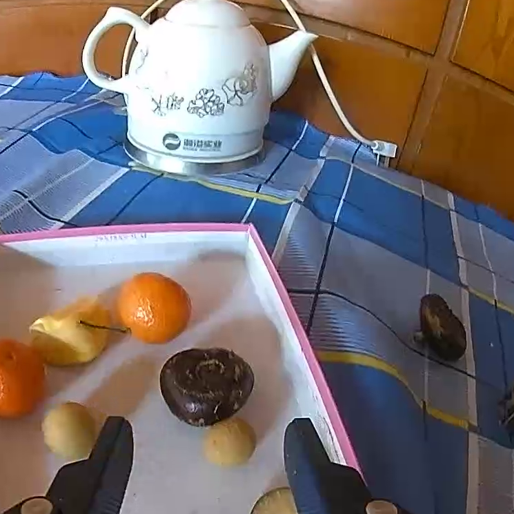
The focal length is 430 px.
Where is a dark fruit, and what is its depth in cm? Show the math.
Pixel: (203, 384)
Opposite edges: (161, 389), (252, 386)
Span in the image = √((252 - 161)² + (389 - 386)²) = 91 px
Real span ≈ 4.5 cm
Depth = focal length · real span / span in the image = 430 · 4.5 / 91 = 21.3 cm
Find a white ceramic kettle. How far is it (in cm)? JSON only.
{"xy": [203, 79], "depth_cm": 33.6}
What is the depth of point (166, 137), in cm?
38.0
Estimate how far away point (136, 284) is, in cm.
22.6
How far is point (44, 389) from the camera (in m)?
0.214
